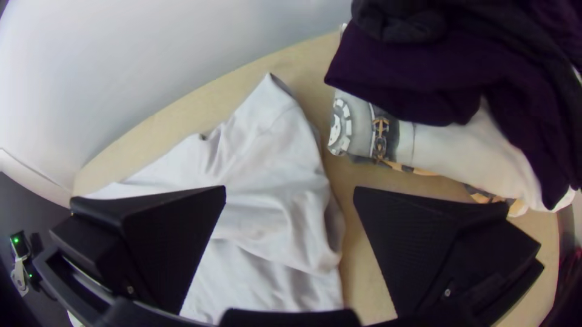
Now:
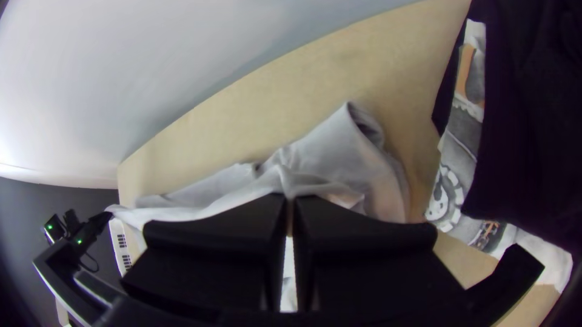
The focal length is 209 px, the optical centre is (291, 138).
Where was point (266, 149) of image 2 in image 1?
[211, 127]
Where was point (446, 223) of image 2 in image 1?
[344, 139]
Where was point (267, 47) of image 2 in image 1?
[226, 68]
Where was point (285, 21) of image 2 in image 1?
[242, 47]
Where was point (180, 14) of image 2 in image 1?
[173, 27]
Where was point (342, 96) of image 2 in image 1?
hidden
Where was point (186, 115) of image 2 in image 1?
[153, 116]
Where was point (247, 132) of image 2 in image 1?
[199, 121]
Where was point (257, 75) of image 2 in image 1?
[215, 83]
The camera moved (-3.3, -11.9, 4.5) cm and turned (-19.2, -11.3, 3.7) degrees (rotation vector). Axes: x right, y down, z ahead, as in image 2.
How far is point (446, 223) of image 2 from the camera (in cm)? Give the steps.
Match in image 1: (344, 139)
Lens distortion: too large to triangulate
Depth ≈ 10.8 cm
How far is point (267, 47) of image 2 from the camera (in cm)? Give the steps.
Match in image 1: (226, 68)
Lens distortion: too large to triangulate
Depth ≈ 29.0 cm
